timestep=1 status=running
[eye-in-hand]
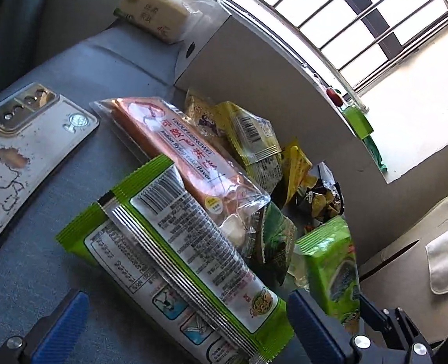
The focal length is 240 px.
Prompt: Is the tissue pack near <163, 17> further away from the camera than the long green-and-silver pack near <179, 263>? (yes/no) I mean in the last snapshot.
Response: yes

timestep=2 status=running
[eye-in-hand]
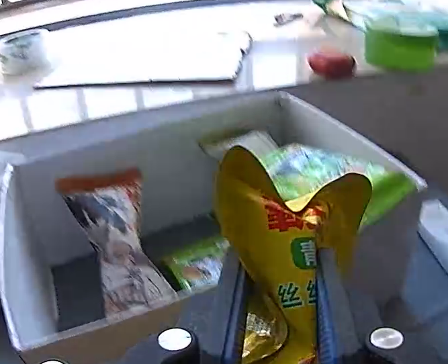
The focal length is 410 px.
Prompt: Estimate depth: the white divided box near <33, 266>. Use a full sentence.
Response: The camera depth at the white divided box near <33, 266> is 32.3 centimeters.

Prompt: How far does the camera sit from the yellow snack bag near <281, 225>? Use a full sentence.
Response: The yellow snack bag near <281, 225> lies at roughly 11.7 centimeters from the camera.

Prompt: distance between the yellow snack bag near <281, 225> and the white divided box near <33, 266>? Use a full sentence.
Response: The direct distance between the yellow snack bag near <281, 225> and the white divided box near <33, 266> works out to 28.1 centimeters.

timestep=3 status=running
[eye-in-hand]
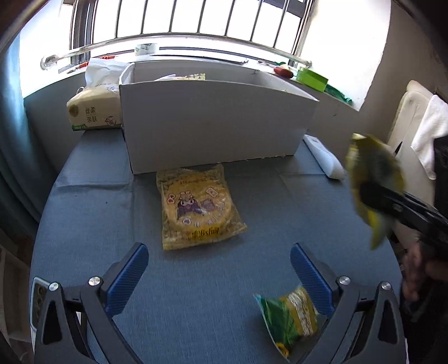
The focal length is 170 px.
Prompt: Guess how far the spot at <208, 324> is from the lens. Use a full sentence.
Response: The spot at <208, 324> is at a depth of 11.5 centimeters.

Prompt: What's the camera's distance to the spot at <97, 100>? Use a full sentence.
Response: The depth of the spot at <97, 100> is 21.7 centimeters.

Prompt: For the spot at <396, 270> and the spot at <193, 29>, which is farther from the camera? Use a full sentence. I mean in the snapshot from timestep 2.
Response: Of the pair the spot at <396, 270> and the spot at <193, 29>, the one farther out is the spot at <193, 29>.

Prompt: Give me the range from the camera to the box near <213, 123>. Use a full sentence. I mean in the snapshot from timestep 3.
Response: The camera sees the box near <213, 123> at a depth of 19.2 centimeters.

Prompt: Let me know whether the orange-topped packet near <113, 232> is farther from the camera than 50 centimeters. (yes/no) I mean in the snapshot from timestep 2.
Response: no

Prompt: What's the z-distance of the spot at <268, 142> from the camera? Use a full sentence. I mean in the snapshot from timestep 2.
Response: The camera is separated from the spot at <268, 142> by 40.5 centimeters.

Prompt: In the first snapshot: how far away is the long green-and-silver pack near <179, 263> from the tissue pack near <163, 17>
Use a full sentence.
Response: The Euclidean distance from the tissue pack near <163, 17> to the long green-and-silver pack near <179, 263> measures 40.8 centimeters.

